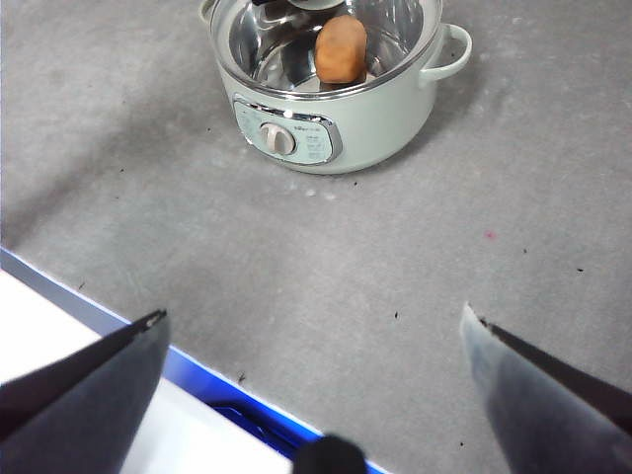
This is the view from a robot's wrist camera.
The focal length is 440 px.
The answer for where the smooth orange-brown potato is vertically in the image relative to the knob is up.
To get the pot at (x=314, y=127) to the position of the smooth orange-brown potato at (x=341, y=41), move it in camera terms 1.1 inches to the right, 4.2 inches up and 2.3 inches forward.
